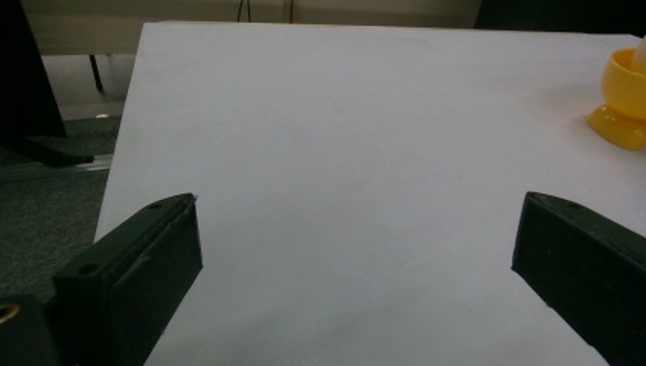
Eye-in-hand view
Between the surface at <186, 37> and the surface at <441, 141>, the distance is 26.7 cm.
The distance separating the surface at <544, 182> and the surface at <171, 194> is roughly 23.6 cm.
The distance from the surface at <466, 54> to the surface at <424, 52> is 5.9 cm.
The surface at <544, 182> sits 22.4 cm from the camera.
